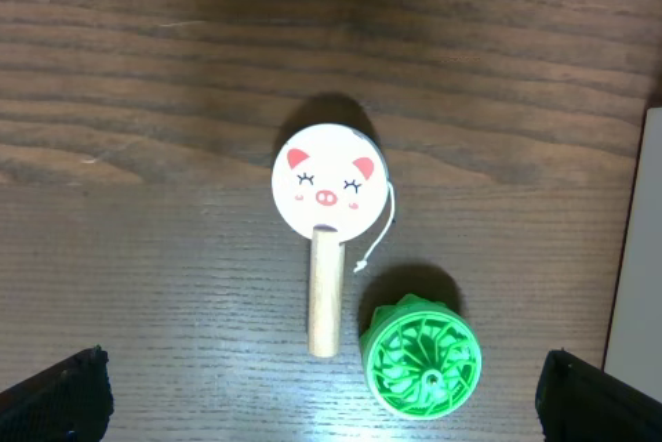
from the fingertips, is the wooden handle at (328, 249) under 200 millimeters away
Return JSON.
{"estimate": true}
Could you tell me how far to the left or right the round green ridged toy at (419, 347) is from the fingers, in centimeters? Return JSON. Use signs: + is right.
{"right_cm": 4.4}
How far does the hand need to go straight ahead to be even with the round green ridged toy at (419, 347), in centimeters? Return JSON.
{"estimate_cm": 7.6}
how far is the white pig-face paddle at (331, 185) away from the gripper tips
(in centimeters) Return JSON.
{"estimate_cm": 10.4}
